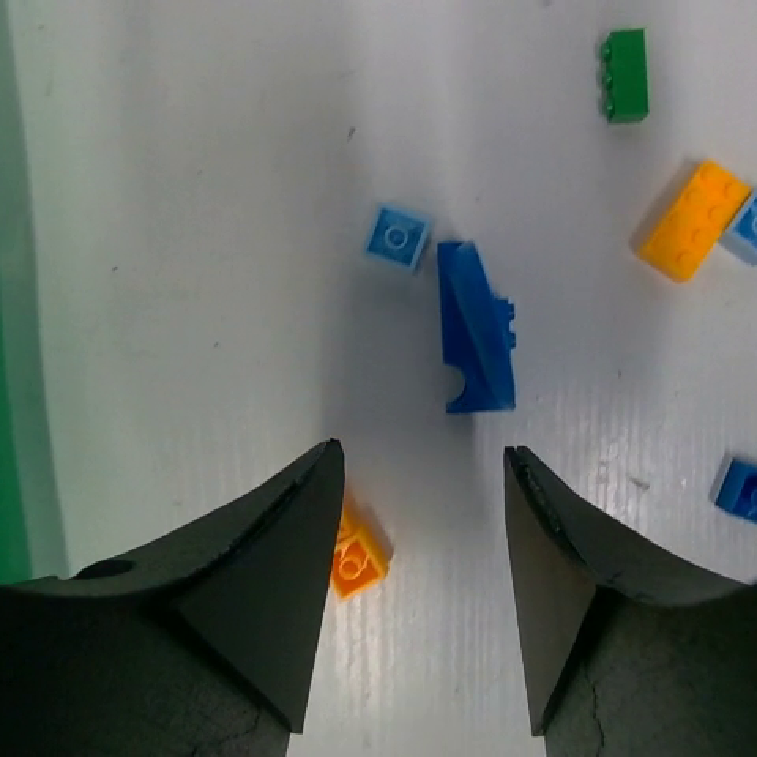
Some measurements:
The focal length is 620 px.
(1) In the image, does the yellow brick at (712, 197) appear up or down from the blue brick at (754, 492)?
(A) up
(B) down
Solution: A
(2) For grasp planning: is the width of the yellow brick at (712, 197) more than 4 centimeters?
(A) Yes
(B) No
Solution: B
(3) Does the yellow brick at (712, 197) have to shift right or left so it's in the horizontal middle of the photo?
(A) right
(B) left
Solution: B
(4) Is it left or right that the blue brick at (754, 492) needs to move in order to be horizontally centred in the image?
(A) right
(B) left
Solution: B
